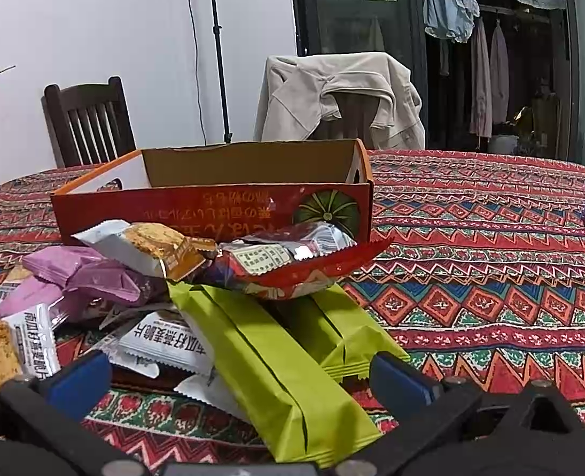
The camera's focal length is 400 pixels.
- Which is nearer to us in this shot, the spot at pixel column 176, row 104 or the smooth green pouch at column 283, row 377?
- The smooth green pouch at column 283, row 377
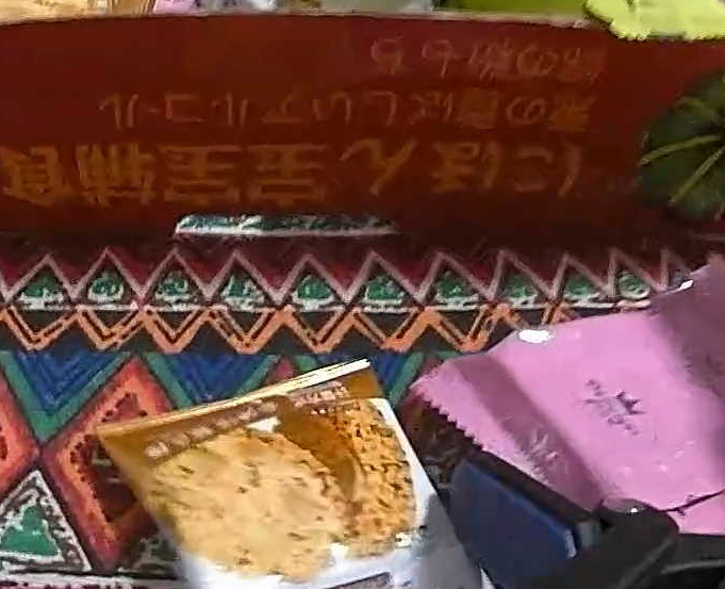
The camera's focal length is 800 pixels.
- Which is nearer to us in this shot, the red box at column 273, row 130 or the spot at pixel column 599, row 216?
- The red box at column 273, row 130
